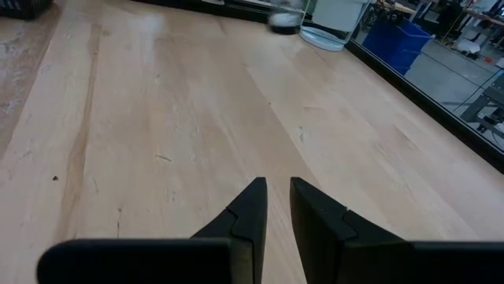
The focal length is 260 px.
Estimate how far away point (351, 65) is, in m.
0.516
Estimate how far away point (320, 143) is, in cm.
28.7
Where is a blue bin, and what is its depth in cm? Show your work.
Pixel: (396, 42)
Edge pixels: (374, 25), (417, 55)
Size in the image = √((417 - 374)² + (55 - 25)²) = 52 px
True size ≈ 59.2 cm
Distance = focal length · true size / size in the image = 260 · 59.2 / 52 = 296.0 cm
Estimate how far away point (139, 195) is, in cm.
18.2
